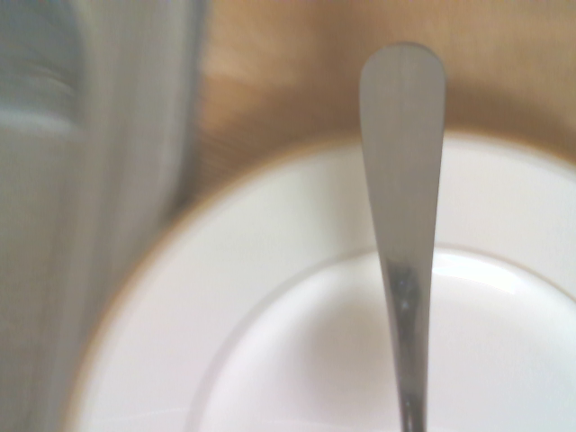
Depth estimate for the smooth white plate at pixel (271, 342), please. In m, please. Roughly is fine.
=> It's roughly 0.18 m from the lens.
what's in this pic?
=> A close-up of a metal utensil handle lying over a white plate with a thin gold-brown rim, on a brown surface next to something grey.
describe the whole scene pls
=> A white plate with a thin gold-brown rim sits on a brown, wood-like surface and runs out of frame at the bottom and right. A silver metal utensil lies across it with its rounded handle end sticking out past the top edge of the plate. On the left is a blurry grey object with a raised edge, only partly in view.
